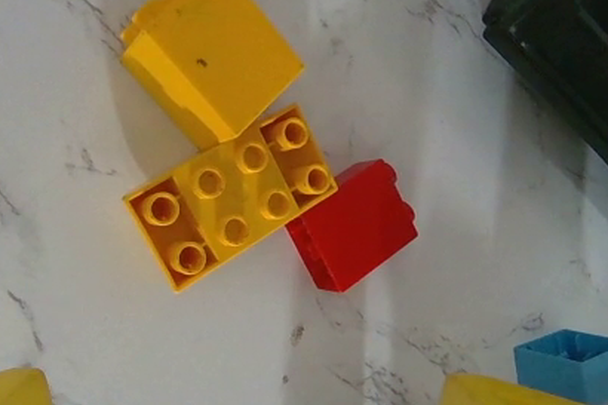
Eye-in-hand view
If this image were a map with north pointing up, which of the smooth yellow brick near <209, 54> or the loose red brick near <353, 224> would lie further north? the smooth yellow brick
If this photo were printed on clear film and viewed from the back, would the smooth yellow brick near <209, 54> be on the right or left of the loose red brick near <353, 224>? right
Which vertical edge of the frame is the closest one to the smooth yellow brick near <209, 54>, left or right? left
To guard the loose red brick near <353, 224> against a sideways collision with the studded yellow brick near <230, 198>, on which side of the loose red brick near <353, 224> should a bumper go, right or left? left
